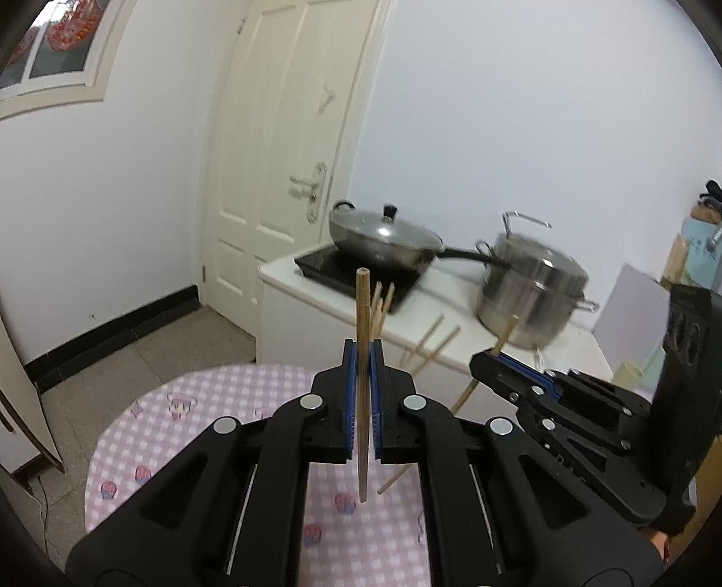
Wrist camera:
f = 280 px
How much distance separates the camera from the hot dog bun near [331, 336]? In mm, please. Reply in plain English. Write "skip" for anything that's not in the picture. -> skip
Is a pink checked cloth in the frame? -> Yes.
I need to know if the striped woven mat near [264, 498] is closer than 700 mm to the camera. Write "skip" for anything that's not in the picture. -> skip
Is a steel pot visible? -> Yes.
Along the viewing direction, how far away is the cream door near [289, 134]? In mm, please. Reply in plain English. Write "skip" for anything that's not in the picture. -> In camera coordinates, the cream door near [289, 134] has a depth of 1035 mm.
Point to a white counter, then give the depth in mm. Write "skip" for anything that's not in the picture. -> [455, 346], 543 mm
